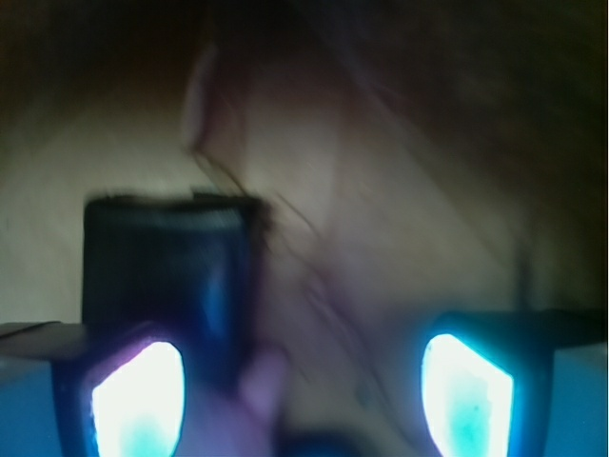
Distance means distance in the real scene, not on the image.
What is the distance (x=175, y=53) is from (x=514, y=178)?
4.26 inches

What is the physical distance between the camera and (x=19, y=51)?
88 millimetres

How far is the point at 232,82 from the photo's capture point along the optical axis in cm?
9.2

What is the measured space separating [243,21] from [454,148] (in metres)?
0.073

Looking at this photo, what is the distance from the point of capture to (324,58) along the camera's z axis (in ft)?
0.298

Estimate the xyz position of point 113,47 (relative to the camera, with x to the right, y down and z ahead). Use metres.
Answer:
(-0.054, -0.057, 0.090)

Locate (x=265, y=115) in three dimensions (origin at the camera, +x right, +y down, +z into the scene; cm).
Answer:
(-0.7, -3.4, 9.2)

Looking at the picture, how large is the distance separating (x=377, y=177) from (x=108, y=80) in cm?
8.5

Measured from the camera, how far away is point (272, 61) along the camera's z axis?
0.091 m

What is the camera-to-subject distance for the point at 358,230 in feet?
0.296

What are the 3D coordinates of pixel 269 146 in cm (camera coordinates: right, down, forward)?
(-0.6, -2.5, 9.1)

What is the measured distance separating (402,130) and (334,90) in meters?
0.023

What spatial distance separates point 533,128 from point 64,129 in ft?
0.463

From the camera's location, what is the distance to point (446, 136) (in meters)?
0.090

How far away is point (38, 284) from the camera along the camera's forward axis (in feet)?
0.294

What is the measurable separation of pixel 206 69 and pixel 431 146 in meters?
0.070

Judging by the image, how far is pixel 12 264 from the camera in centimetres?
8.9

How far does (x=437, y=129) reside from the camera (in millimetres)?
90
